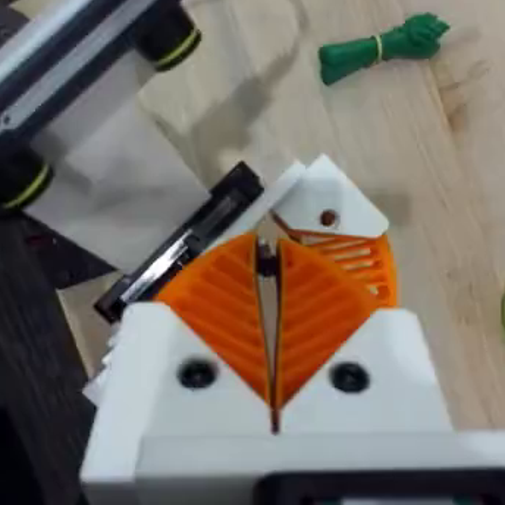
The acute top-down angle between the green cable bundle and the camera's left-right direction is 15 deg.
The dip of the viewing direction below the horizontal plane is 83 deg.
